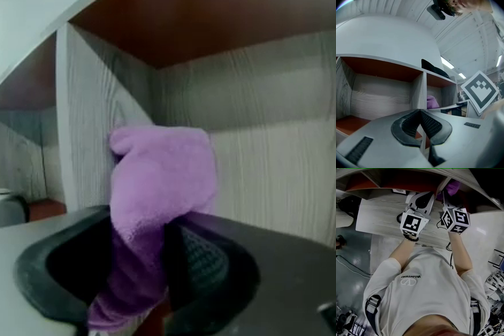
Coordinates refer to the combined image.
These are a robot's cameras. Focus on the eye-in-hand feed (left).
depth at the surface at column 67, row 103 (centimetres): 8.2
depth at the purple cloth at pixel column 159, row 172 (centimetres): 9.4
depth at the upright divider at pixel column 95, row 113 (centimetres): 10.3
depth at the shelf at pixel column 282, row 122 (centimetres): 15.6
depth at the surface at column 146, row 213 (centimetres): 9.1
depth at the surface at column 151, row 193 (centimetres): 9.2
